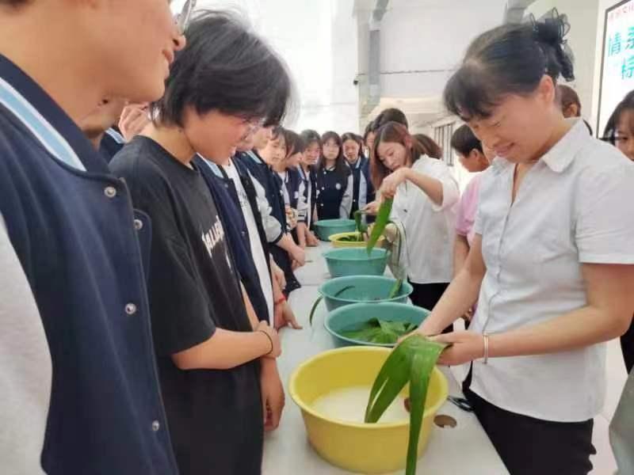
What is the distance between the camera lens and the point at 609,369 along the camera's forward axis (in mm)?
2195

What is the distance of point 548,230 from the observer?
2.48ft

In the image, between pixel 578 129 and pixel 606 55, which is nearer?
pixel 578 129

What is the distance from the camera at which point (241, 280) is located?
1.00m

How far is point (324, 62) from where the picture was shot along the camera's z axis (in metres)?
4.73

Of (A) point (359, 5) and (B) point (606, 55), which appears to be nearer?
(B) point (606, 55)

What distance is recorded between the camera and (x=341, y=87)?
17.5ft

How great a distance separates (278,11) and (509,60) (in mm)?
2978

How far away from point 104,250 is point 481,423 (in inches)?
32.6

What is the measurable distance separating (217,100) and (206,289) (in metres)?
0.31

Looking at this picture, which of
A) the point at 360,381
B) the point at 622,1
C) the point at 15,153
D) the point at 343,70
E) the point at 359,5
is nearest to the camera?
the point at 15,153

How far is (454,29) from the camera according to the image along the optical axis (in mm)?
4035

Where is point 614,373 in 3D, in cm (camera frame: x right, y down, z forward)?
(152, 70, 215)

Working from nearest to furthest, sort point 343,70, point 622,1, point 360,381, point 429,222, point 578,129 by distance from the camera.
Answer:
1. point 578,129
2. point 360,381
3. point 429,222
4. point 622,1
5. point 343,70

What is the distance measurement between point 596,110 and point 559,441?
8.02 ft

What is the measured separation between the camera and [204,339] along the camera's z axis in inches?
24.4

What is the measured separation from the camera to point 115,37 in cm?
39

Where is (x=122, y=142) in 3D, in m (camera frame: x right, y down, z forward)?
(-0.57, -0.28, 1.23)

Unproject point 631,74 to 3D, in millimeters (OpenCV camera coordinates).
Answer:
(1661, -861, 2217)

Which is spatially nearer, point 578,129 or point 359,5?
point 578,129

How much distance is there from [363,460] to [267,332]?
28 cm

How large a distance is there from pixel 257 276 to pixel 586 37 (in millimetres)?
3357

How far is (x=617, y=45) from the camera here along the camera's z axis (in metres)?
2.33
